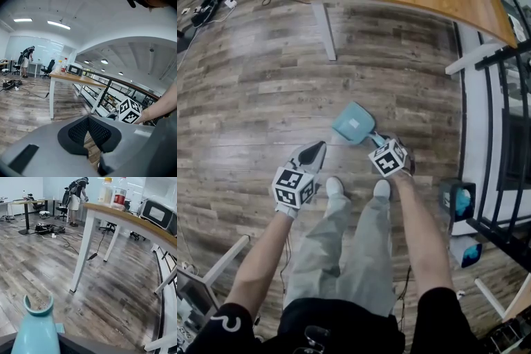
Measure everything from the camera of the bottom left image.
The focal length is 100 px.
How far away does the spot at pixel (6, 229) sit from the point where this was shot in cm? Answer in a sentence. Seen from the camera, the spot at pixel (6, 229) lies at a depth of 205.4 cm.
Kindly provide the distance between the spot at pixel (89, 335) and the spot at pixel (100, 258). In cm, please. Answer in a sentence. The actual distance between the spot at pixel (89, 335) and the spot at pixel (100, 258) is close to 126.6 cm.
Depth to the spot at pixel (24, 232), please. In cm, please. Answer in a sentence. From where the picture was taken, the spot at pixel (24, 232) is about 197.7 cm away.
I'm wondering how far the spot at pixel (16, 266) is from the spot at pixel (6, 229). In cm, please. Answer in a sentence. Taking depth into account, the spot at pixel (6, 229) and the spot at pixel (16, 266) are 202.3 cm apart.
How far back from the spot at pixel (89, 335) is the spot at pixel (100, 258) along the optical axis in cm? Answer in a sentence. Seen from the camera, the spot at pixel (100, 258) lies further off than the spot at pixel (89, 335) by about 107.1 cm.
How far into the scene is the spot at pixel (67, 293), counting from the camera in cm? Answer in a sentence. In this image, the depth of the spot at pixel (67, 293) is roughly 93.4 cm.
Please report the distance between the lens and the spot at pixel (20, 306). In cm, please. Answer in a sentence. The z-distance from the camera to the spot at pixel (20, 306) is 62.1 cm.
